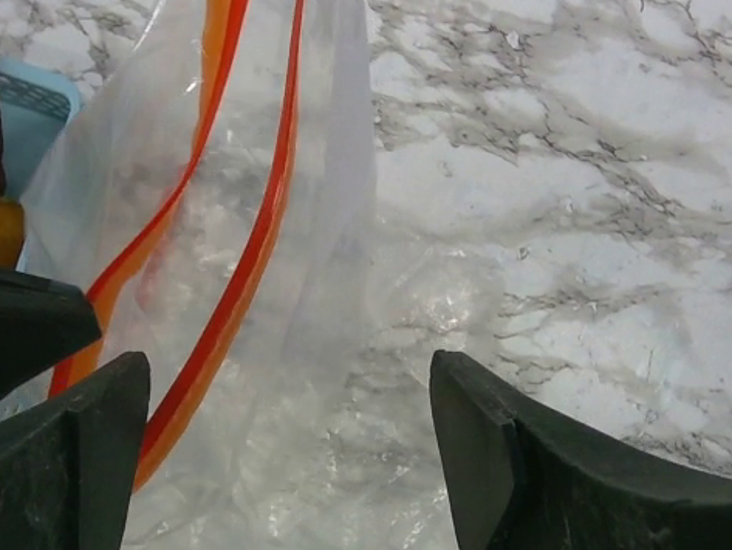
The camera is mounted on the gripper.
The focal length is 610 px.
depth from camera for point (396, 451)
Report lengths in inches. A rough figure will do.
17 inches, roughly.
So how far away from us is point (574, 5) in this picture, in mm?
About 441 millimetres from the camera.
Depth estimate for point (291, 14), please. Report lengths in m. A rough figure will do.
I'd say 0.45 metres.
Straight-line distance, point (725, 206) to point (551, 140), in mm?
My estimate is 122 millimetres.
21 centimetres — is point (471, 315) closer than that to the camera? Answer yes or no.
no
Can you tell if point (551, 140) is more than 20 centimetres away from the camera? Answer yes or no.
yes
